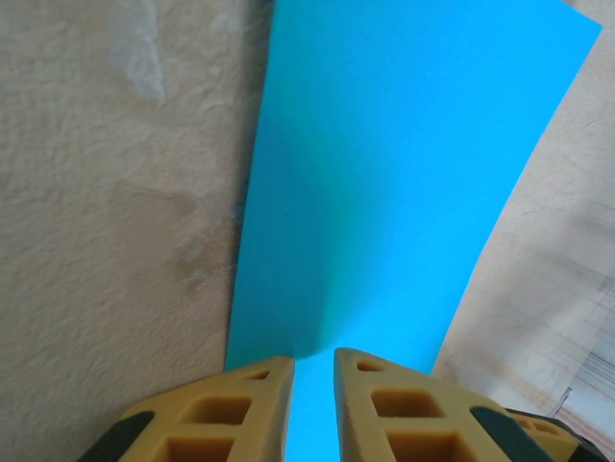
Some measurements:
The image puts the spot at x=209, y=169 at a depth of 58 millimetres.
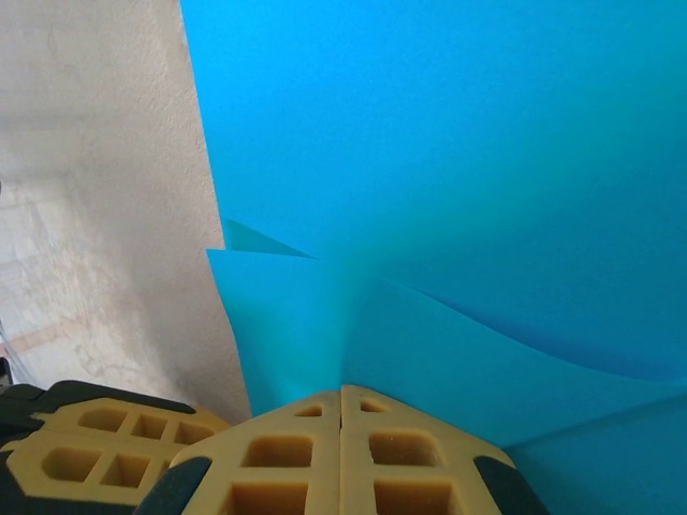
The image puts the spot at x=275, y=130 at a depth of 84 millimetres.
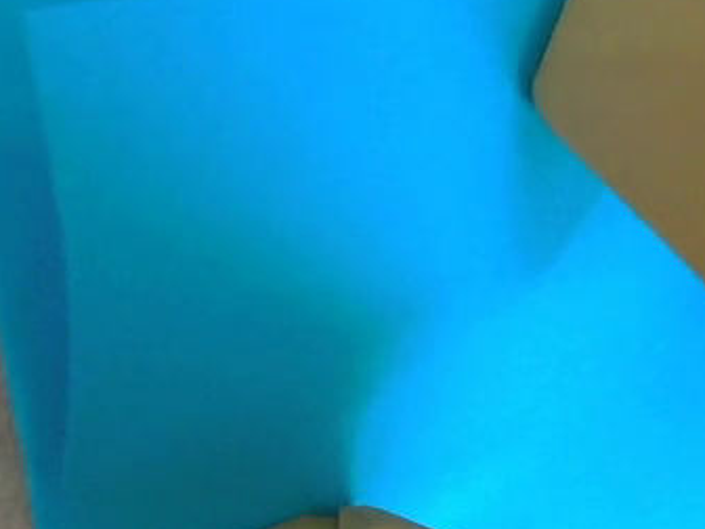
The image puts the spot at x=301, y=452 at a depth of 84 millimetres.
